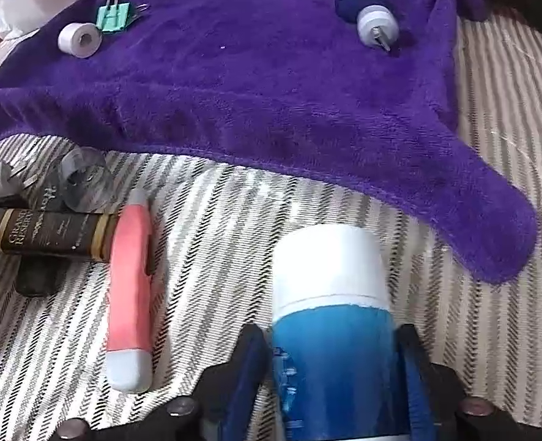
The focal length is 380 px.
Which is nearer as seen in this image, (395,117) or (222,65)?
(395,117)

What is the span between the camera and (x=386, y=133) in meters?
0.12

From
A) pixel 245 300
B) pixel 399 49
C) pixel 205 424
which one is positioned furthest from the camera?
pixel 399 49

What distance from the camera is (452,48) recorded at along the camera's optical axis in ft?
0.51

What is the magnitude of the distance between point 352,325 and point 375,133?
68 millimetres

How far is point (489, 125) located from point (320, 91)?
9.2 cm

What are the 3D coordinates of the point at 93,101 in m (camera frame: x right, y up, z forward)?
(-0.093, 0.060, 0.171)

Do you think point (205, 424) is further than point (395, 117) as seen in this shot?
No

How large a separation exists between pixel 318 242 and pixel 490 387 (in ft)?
0.26

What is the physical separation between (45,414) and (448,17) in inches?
11.04

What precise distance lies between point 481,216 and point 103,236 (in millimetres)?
150

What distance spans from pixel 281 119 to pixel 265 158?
0.089ft

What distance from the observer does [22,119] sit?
214 millimetres

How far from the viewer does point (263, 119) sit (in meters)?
0.14

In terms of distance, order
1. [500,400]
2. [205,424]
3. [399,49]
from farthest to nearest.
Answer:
[399,49]
[500,400]
[205,424]

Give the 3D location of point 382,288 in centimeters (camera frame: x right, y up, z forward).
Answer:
(3.1, -1.9, 10.2)

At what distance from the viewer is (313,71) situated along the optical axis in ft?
0.66

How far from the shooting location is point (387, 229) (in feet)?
0.47

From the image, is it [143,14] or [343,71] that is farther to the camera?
[143,14]

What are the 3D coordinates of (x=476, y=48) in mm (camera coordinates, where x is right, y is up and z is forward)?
(136, 122, 212)

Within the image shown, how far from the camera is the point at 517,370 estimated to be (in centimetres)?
10.3

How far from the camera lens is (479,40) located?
21.7cm

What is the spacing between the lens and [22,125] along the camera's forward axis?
224 mm
